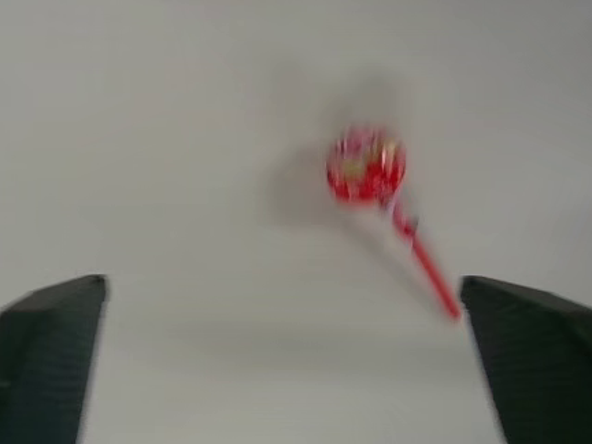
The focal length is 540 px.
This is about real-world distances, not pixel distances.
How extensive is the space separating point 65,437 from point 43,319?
19mm

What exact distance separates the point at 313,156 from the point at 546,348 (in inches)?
4.49

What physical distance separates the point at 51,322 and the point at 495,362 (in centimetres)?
7.0

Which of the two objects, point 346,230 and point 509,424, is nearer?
point 509,424

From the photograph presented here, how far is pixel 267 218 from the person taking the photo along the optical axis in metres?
0.178

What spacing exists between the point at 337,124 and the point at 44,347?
132 mm

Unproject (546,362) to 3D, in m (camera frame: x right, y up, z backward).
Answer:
(0.035, -0.020, -0.078)

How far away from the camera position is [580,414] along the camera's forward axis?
70 mm

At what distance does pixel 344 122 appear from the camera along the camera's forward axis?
0.183 meters

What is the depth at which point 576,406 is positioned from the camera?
7.1cm

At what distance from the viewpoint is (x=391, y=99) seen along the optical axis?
0.186m

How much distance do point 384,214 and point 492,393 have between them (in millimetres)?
102

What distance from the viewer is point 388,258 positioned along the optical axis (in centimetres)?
18.9

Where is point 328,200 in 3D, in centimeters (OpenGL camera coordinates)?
(1.0, 0.7, -18.4)

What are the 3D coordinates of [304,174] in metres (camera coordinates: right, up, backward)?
(0.003, 0.015, -0.181)

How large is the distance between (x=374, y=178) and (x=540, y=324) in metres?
0.109

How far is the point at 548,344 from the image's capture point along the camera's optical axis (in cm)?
7.8

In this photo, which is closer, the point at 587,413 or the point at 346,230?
the point at 587,413

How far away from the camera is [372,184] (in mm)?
186

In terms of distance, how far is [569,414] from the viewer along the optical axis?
0.072 metres
